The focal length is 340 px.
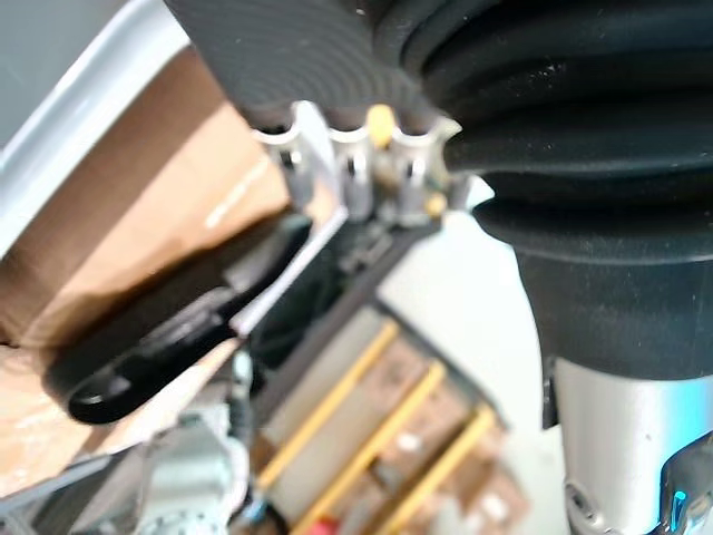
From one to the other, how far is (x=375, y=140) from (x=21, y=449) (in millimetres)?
425

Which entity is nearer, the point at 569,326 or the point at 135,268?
the point at 569,326

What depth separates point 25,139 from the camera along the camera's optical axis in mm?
177

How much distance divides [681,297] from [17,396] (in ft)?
1.313

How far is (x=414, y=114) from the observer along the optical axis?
0.095 metres

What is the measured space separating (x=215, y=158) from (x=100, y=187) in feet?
0.245

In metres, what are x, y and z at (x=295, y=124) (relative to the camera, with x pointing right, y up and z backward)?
(-0.024, 0.052, -0.114)

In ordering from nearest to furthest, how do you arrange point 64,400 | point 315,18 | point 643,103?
point 643,103 → point 315,18 → point 64,400

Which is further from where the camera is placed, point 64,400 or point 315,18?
point 64,400

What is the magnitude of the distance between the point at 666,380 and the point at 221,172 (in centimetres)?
27.9

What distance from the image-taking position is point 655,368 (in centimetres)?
7.1

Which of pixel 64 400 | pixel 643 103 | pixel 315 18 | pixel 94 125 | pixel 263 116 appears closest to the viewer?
pixel 643 103

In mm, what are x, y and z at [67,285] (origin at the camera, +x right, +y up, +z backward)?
(-204, -5, -228)

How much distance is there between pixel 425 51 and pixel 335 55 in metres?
0.021

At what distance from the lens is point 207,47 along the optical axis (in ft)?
0.245

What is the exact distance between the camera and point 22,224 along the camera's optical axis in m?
0.193

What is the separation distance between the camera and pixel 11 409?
0.267 metres

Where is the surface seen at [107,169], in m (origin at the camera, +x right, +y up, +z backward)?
(-0.170, 0.071, -0.220)

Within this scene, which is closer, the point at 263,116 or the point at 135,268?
the point at 263,116

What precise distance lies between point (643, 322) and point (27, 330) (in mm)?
331

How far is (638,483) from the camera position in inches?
3.44

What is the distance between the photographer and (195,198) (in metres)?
0.260

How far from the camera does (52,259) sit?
222 mm
